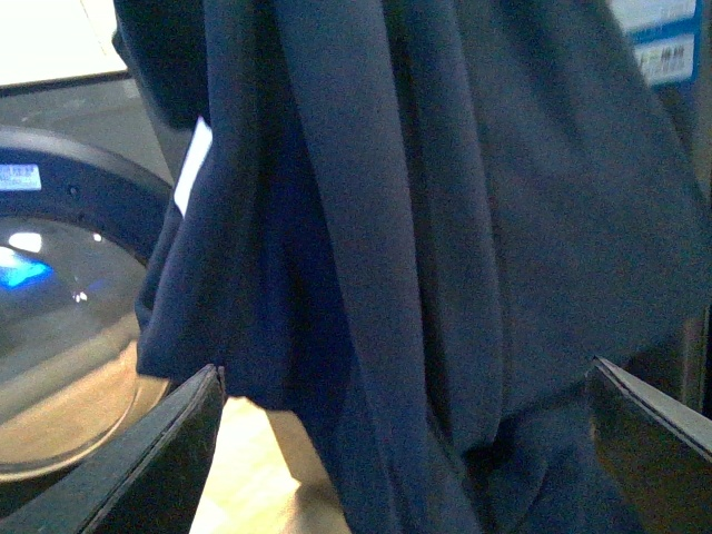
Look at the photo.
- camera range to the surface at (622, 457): 87 millimeters.
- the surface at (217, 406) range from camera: 98 millimeters.
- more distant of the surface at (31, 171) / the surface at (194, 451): The surface at (31, 171).
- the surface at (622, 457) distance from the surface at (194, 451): 84 millimeters.
